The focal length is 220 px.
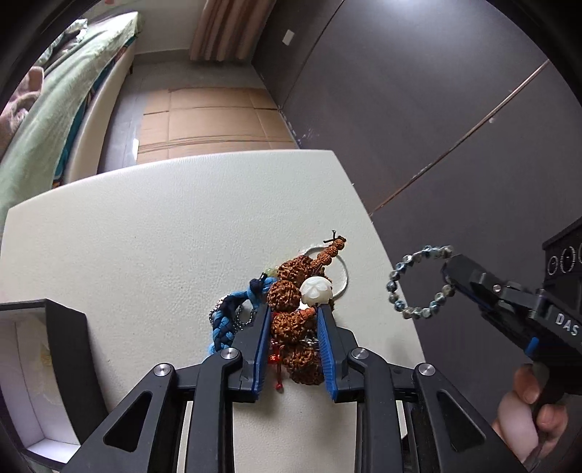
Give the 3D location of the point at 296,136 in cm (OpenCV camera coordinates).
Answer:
(1.7, -53.1, 92.5)

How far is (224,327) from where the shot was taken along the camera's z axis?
146mm

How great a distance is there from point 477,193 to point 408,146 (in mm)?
225

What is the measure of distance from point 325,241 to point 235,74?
1.421m

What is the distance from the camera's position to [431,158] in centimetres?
44.9

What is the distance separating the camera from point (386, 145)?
55.7 centimetres

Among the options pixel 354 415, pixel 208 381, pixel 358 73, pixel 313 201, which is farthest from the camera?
pixel 358 73

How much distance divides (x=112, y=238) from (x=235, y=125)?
2.942 ft

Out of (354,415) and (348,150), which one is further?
(348,150)

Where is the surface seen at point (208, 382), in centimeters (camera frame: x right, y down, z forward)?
(-2.8, 4.4, 6.2)

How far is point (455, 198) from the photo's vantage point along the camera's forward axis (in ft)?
1.382

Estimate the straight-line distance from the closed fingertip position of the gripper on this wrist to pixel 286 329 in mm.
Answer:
24

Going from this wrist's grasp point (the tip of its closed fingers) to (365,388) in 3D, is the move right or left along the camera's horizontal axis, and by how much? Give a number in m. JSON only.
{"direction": "right", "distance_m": 0.024}

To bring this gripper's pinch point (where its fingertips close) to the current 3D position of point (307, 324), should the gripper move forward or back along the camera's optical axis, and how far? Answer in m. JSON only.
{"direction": "back", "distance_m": 0.019}

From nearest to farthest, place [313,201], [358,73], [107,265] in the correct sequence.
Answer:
[107,265]
[313,201]
[358,73]

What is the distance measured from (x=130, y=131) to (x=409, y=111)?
1006 mm

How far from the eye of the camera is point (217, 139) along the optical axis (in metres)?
0.781

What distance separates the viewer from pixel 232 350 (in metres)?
0.081

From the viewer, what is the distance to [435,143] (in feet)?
1.395

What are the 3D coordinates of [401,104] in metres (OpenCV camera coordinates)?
(0.300, -0.409, 0.466)

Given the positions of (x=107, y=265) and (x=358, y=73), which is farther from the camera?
(x=358, y=73)

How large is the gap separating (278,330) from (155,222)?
138 mm

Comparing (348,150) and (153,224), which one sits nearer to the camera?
(153,224)

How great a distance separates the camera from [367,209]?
2.245 feet

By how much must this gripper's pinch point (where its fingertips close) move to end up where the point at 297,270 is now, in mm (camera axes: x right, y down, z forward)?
(3, -25, 4)

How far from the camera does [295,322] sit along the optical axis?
0.109 m

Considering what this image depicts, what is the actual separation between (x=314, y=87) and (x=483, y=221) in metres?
0.789
